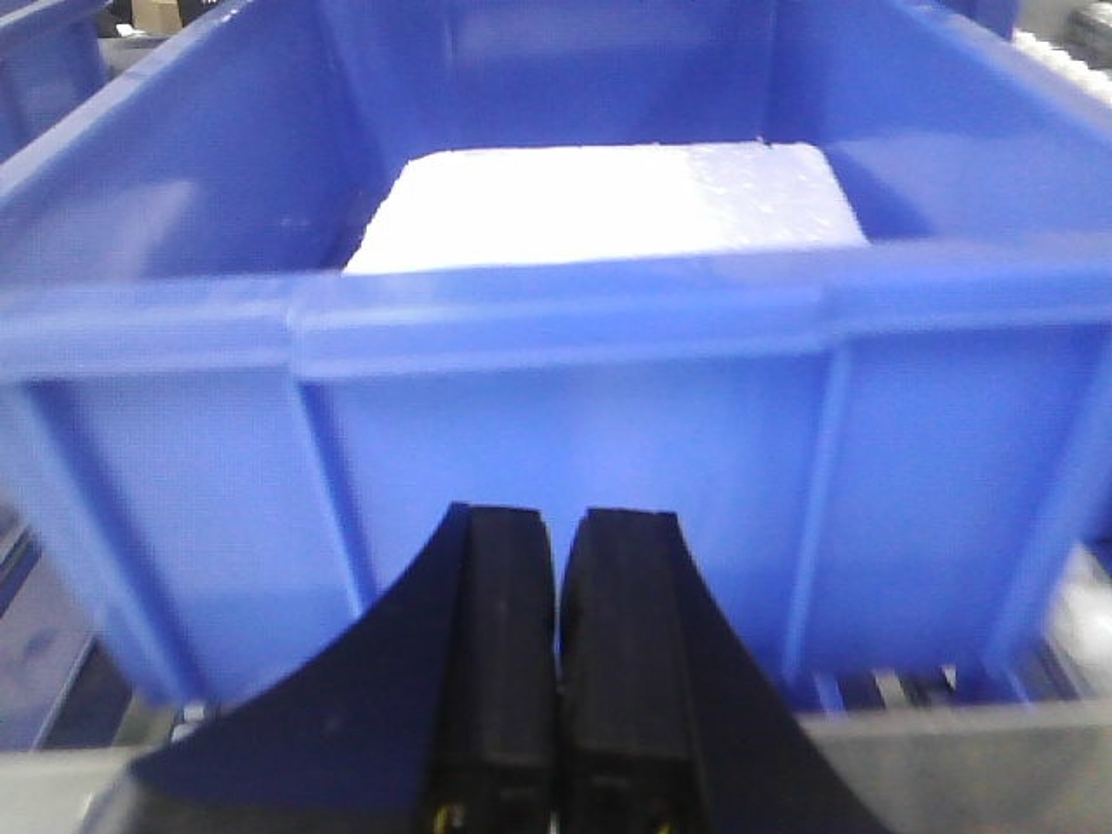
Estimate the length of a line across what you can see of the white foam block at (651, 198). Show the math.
Real span ~ 25.7 cm
Opposite edges: (374, 215), (839, 187)
Span in the image = sqrt((839 - 374)**2 + (215 - 187)**2) = 466 px
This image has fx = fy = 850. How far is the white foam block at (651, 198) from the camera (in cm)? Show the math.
Depth = focal length * real span / span in the image = 850 * 25.7 / 466 = 46.9 cm
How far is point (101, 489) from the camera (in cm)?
25.1
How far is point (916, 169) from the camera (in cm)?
38.8
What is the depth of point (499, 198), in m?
0.484
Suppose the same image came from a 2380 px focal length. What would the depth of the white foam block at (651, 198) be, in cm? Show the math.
Depth = focal length * real span / span in the image = 2380 * 25.7 / 466 = 131.3 cm
